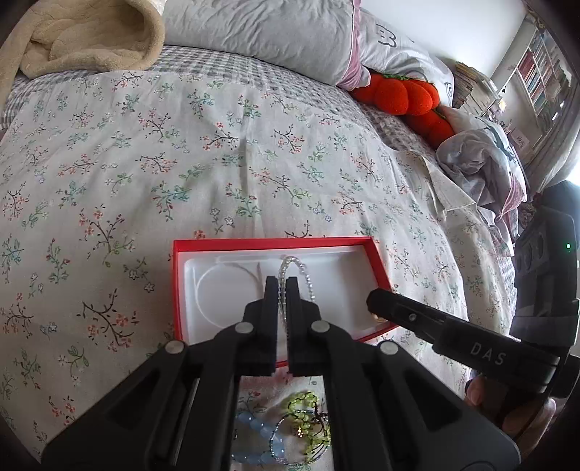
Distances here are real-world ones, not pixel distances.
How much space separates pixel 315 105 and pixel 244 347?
1.463 feet

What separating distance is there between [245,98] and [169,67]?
0.564 feet

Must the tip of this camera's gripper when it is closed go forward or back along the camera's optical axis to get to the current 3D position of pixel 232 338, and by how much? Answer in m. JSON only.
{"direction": "back", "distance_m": 0.059}

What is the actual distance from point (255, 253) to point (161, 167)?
6.86 inches

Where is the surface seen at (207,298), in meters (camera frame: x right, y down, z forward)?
(-0.052, 0.050, 0.148)

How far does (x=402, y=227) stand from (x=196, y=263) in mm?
317

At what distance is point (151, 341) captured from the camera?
0.141m

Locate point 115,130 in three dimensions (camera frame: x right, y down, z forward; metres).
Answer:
(-0.255, -0.152, 0.251)

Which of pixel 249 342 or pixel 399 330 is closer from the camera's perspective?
pixel 249 342

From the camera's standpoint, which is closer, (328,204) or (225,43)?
(328,204)

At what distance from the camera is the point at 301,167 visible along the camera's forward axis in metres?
0.336

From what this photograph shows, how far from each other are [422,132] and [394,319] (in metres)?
0.800

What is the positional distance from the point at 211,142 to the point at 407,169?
1.420 feet

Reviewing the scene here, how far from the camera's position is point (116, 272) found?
0.502 ft

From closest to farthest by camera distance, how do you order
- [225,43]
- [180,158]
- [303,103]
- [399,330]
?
[399,330] → [180,158] → [303,103] → [225,43]

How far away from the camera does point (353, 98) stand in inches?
26.25

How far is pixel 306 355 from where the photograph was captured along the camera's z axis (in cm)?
6.7

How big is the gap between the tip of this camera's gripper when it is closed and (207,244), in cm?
6.0

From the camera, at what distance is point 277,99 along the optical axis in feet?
1.147

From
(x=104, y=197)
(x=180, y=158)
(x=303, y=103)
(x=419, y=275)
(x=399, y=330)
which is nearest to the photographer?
(x=104, y=197)

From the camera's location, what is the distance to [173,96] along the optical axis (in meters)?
0.283

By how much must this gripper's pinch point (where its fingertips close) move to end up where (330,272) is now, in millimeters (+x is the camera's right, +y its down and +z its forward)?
(44, 5, 61)

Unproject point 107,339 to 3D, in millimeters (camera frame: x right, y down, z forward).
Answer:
(-140, 90, 122)

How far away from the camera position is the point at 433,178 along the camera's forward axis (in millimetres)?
436

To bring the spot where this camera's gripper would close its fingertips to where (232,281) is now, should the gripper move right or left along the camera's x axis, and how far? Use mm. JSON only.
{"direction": "left", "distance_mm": 35}

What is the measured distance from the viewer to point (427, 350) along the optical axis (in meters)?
0.219
